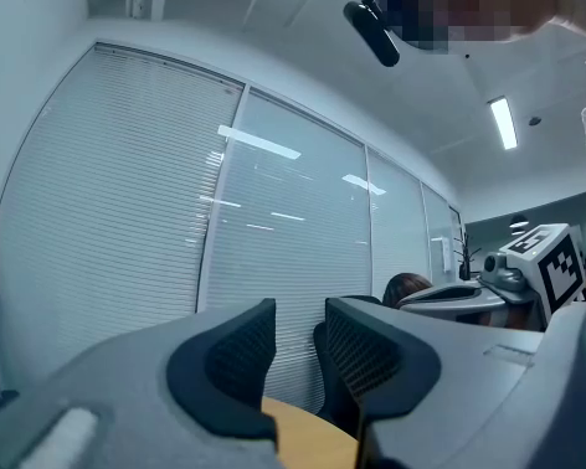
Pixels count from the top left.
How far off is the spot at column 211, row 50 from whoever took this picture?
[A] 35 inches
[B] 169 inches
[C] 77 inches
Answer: A
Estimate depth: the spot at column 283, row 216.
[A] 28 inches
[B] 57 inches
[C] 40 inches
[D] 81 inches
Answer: C
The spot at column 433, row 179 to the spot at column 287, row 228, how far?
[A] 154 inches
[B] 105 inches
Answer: B
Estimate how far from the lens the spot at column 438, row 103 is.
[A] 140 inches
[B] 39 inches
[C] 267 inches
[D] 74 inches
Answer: D
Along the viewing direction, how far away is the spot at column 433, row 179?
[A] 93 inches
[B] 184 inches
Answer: A
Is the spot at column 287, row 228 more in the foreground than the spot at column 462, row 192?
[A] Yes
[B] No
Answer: A
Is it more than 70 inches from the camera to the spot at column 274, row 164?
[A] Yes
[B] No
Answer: B
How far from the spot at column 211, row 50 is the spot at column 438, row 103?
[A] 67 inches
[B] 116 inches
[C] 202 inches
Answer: B
